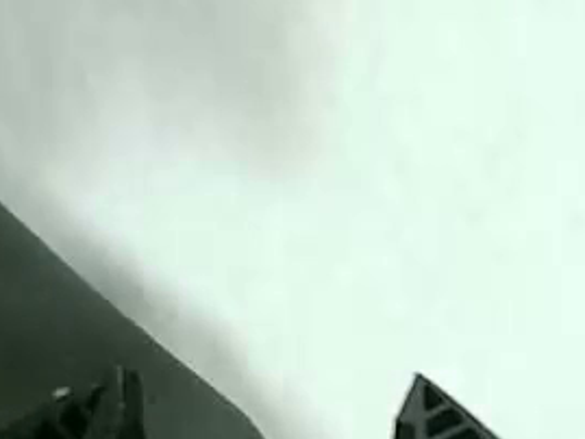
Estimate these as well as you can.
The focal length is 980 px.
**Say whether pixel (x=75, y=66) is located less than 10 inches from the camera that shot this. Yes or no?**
yes

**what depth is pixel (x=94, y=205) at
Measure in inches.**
6

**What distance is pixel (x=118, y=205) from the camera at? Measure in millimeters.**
152

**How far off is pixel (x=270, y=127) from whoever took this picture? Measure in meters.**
0.16

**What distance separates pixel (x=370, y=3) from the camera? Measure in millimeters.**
155

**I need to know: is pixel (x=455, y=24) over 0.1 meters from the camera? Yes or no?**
yes

